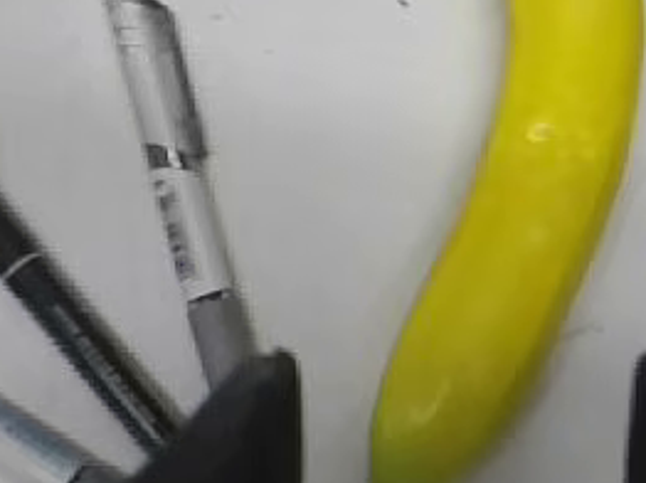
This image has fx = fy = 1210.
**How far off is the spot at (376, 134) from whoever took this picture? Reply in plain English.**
Around 0.306 m.

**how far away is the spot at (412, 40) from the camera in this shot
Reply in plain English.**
Approximately 0.310 m.

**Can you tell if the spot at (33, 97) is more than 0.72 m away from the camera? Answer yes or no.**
No

